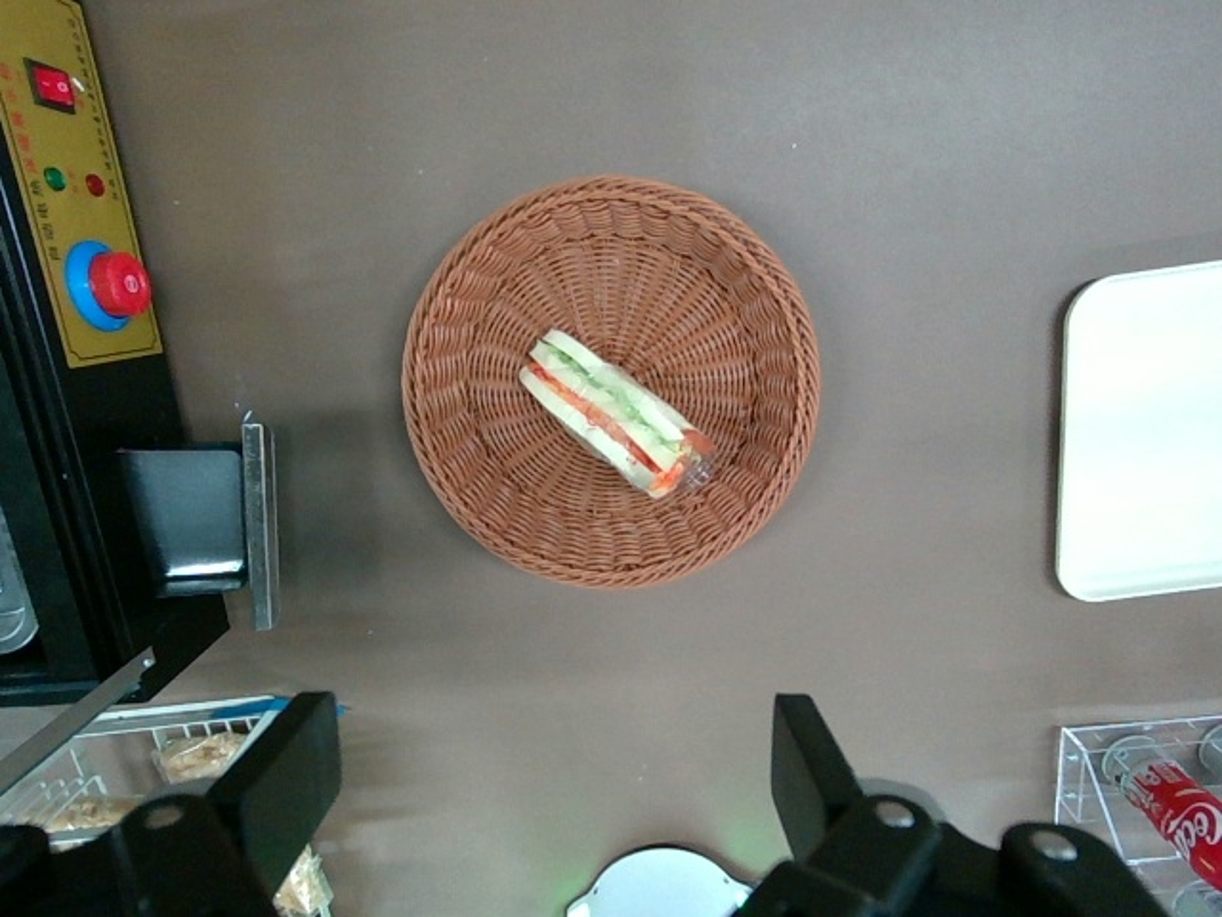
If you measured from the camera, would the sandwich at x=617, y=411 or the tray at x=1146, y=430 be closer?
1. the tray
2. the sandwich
2.
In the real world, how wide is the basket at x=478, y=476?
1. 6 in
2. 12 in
2.
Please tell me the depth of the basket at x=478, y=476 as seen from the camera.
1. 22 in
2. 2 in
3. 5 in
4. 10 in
1.
